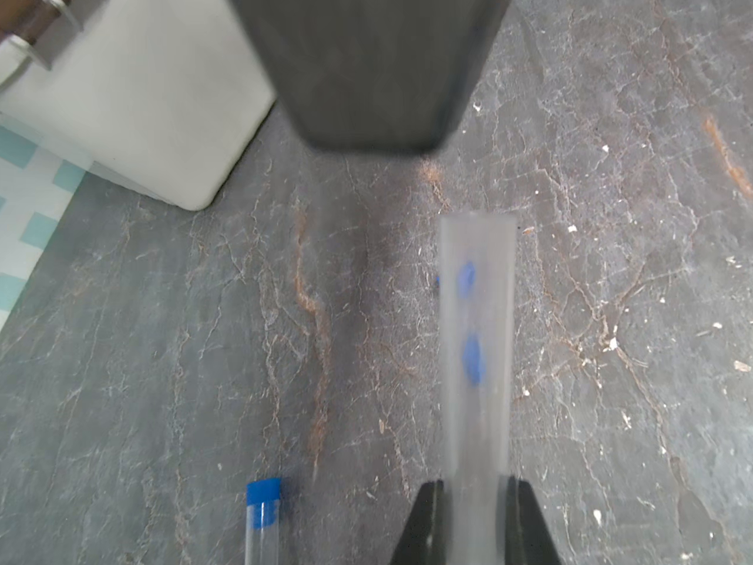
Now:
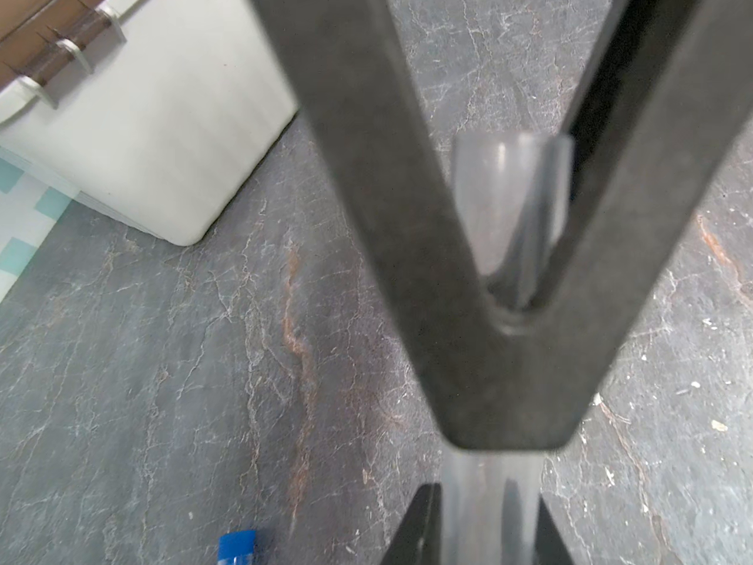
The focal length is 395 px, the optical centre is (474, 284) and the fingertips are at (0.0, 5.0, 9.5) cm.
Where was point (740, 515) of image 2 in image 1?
out of view
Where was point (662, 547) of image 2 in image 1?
[681, 487]
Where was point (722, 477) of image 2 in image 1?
[745, 418]
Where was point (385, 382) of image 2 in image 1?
[397, 335]
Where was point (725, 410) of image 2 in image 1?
[748, 350]
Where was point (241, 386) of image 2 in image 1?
[259, 345]
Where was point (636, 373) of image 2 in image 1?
[654, 316]
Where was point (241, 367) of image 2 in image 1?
[257, 326]
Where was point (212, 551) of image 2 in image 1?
[241, 498]
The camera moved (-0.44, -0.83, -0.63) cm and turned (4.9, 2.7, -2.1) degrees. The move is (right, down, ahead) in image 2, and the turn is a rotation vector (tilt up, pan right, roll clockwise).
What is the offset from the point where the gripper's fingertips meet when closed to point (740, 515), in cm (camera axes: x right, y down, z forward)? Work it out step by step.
In image 1: out of view, so can't triangulate
Estimated depth: about 16.7 cm
Right of the camera: about 11.3 cm
Down from the camera: about 9.2 cm
Offset = (right, down, depth) - fingertips = (11.3, 9.2, 16.7) - (0.0, 5.0, 9.5) = (11.3, 4.2, 7.2) cm
If I closed now, would that point be between the fingertips? no
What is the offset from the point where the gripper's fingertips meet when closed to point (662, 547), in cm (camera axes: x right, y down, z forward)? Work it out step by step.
In image 1: (681, 487)
Lens distortion: small, but non-square pixels can throw off triangulation
Estimated depth: about 16.8 cm
Right of the camera: about 8.0 cm
Down from the camera: about 10.5 cm
Offset = (right, down, depth) - fingertips = (8.0, 10.5, 16.8) - (0.0, 5.0, 9.5) = (8.0, 5.5, 7.3) cm
If I closed now, would that point be between the fingertips? no
